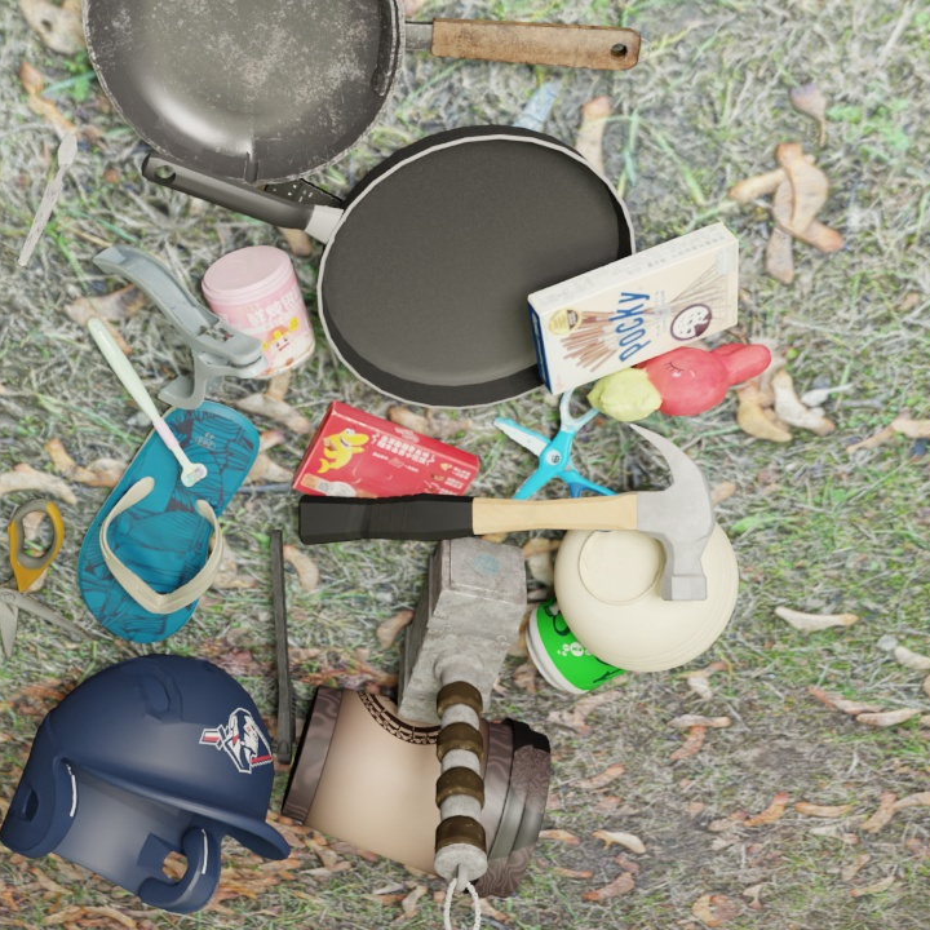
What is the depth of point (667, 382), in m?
0.858
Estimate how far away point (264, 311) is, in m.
0.837
